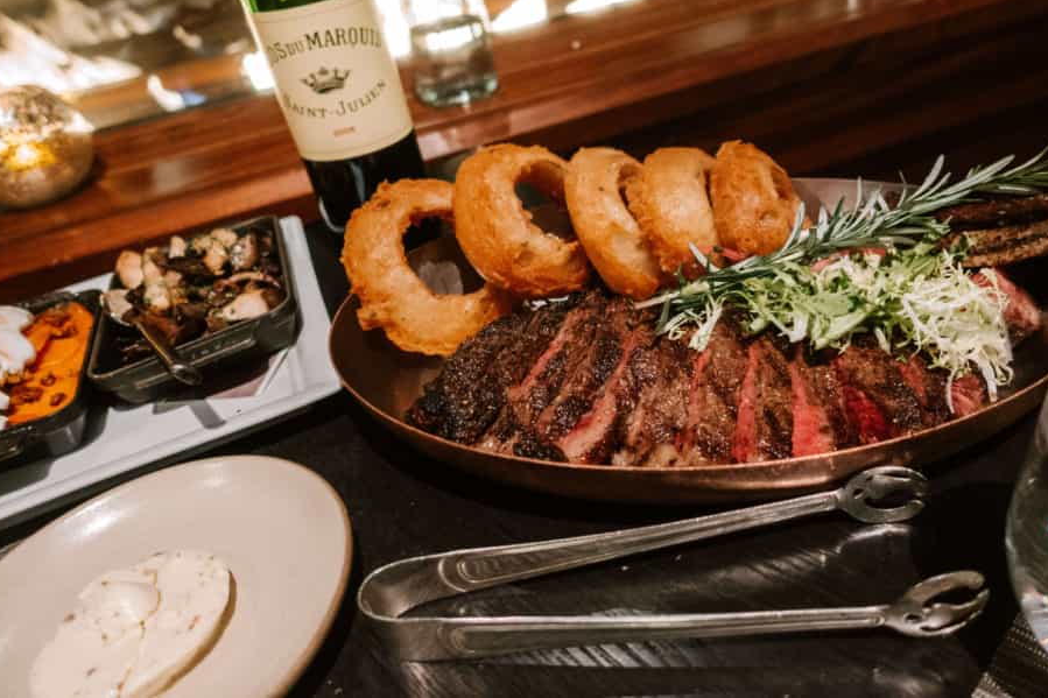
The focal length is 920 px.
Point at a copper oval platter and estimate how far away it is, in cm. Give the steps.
Location: (700, 484)
Edge pixels: (372, 411), (1046, 382)
Span in pixels = √((1046 - 372)² + (411 - 382)²) = 675 px
Actual span ≈ 30.6 cm
Depth = focal length · actual span / span in pixels = 920 · 30.6 / 675 = 41.7 cm
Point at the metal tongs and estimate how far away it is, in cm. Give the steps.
Location: (621, 543)
Edge pixels: (364, 610), (975, 571)
Span in pixels = √((975 - 364)² + (610 - 571)²) = 612 px
Actual span ≈ 25.6 cm
Depth = focal length · actual span / span in pixels = 920 · 25.6 / 612 = 38.5 cm
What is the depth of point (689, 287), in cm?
49.3
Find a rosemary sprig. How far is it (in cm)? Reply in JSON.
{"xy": [842, 235], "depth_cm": 50.3}
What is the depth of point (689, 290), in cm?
49.2
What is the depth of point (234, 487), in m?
0.454
